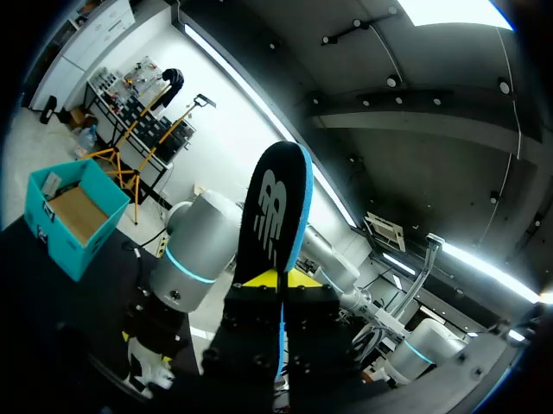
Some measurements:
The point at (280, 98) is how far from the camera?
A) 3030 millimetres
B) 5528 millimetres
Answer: A
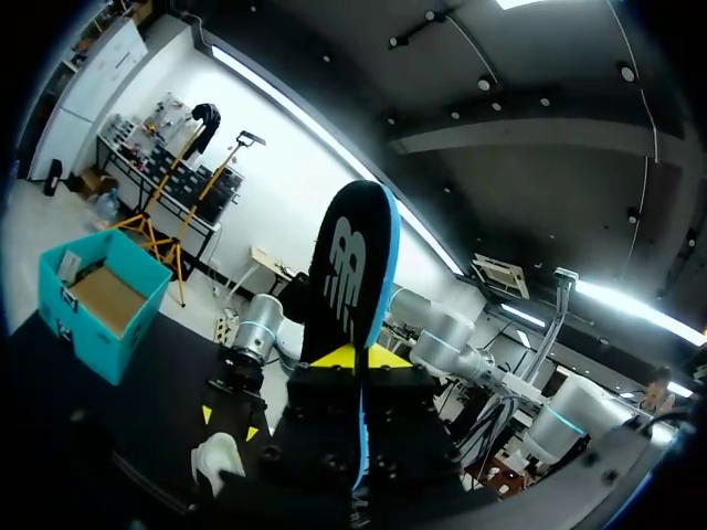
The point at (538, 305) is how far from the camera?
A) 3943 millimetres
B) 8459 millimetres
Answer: A
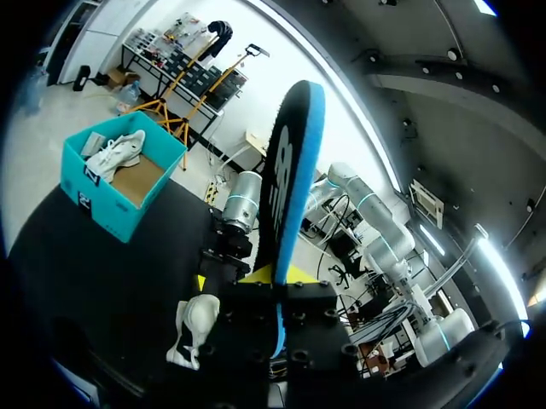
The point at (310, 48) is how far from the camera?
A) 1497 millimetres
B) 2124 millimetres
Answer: B
